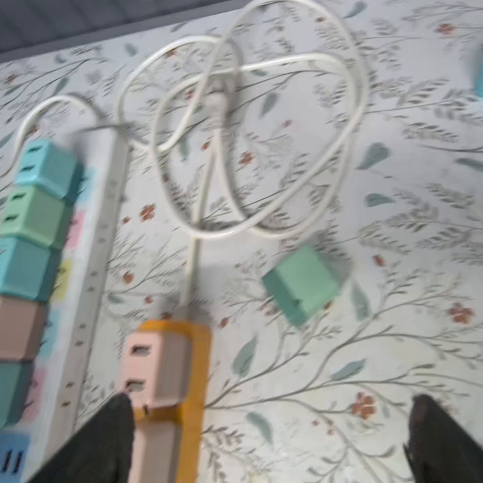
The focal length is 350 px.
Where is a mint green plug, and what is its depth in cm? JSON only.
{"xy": [302, 284], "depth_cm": 25.8}
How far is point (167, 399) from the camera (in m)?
0.220
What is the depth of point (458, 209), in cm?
27.9
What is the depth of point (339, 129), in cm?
33.3
